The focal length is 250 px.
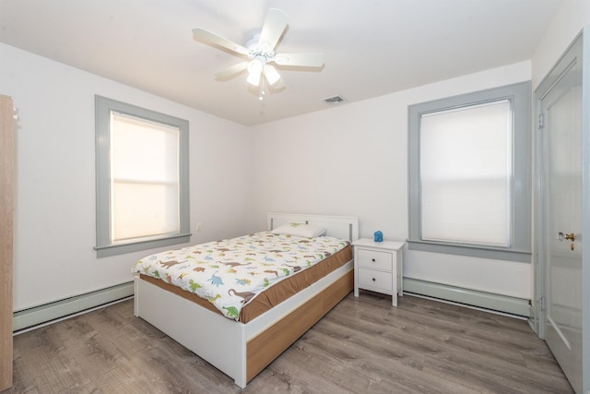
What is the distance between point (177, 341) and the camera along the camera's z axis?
2.10 meters

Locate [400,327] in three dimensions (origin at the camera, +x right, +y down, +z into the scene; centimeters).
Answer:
(100, 123, 235)

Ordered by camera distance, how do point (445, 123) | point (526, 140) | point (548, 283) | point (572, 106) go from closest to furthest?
1. point (572, 106)
2. point (548, 283)
3. point (526, 140)
4. point (445, 123)

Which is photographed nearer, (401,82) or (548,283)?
(548,283)

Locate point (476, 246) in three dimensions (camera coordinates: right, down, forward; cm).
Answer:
(197, 54, 269)

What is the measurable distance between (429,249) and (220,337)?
2.48 m

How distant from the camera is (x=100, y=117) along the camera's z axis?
2709 millimetres

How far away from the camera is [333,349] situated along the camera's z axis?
2.01 metres

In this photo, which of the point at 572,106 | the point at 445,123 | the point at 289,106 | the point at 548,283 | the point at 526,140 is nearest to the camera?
the point at 572,106

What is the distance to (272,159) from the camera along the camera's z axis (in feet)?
14.3

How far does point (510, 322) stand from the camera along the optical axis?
7.89 ft

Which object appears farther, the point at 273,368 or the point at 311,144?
the point at 311,144

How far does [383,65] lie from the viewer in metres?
2.52

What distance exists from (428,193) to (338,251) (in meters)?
1.29

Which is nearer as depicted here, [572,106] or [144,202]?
[572,106]

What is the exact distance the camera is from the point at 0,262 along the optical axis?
5.03 feet

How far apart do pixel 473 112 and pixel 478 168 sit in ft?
2.06

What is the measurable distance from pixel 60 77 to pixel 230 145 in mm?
2207

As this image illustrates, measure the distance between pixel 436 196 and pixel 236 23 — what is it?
271 cm

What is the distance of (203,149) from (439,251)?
352 centimetres

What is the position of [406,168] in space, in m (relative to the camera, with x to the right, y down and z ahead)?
(1.39, -0.36, 3.10)

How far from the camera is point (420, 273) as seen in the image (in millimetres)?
3025

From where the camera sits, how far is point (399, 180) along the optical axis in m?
3.15
